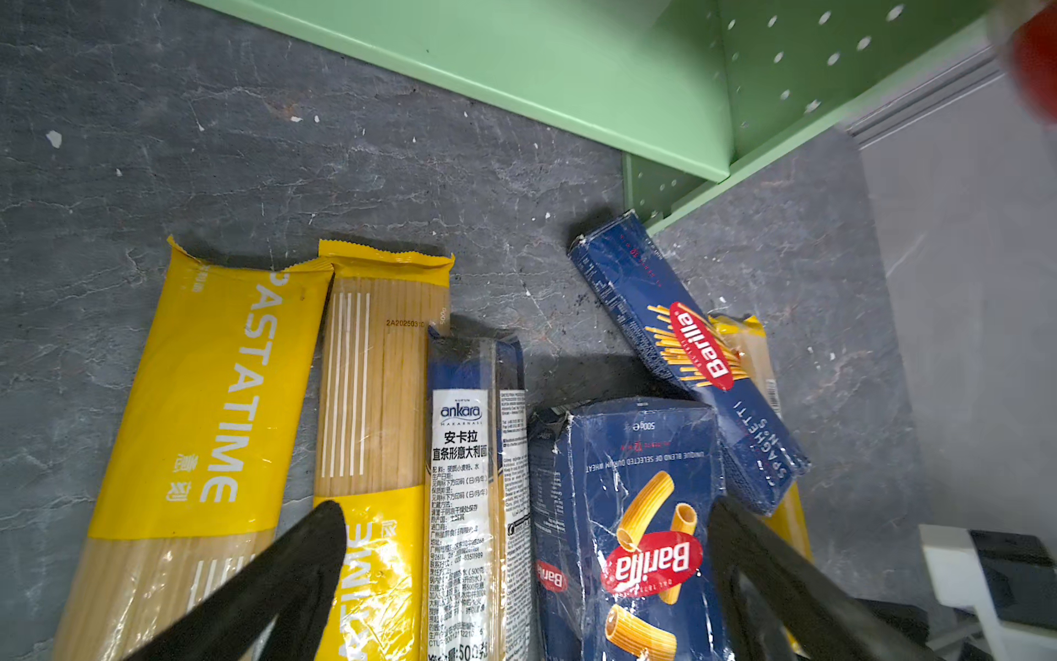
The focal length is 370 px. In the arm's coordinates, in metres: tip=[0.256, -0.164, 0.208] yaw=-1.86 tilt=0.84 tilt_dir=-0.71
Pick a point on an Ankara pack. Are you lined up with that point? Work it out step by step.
Ankara pack: at (463, 458)
Where the gripper would land if it went straight down: (424, 469)
Gap right in the image ≈ 0.022 m
Gap up in the image ≈ 0.006 m
Image right, in the arm's axes = (cos(yaw), sin(yaw)) = (cos(-1.86), sin(-1.86)) = (-0.285, -0.958)
Image up, in the arm's axes = (-sin(yaw), cos(yaw)) = (0.958, -0.285)
Move = gap right × image right + gap up × image up = 0.022 × (-0.285, -0.958) + 0.006 × (0.958, -0.285) = (-0.001, -0.023) m
Goal = tip + move = (0.256, -0.164) + (-0.001, -0.023) = (0.255, -0.187) m
Length of the move = √((-0.001)² + (-0.023)²) = 0.023 m
Lined up (within 0.02 m)? 0.023 ≥ 0.02, so no
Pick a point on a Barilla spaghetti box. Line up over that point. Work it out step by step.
Barilla spaghetti box: at (686, 353)
Where the gripper would land if it went straight down: (424, 469)
Gap right in the image ≈ 0.211 m
Gap up in the image ≈ 0.080 m
Image right, in the arm's axes = (cos(yaw), sin(yaw)) = (cos(-1.86), sin(-1.86)) = (-0.285, -0.958)
Image up, in the arm's axes = (-sin(yaw), cos(yaw)) = (0.958, -0.285)
Move = gap right × image right + gap up × image up = 0.211 × (-0.285, -0.958) + 0.080 × (0.958, -0.285) = (0.017, -0.225) m
Goal = tip + move = (0.256, -0.164) + (0.017, -0.225) = (0.273, -0.389) m
Length of the move = √(0.017² + (-0.225)²) = 0.226 m
Lined up to begin with (within 0.02 m)? 0.226 ≥ 0.02, so no
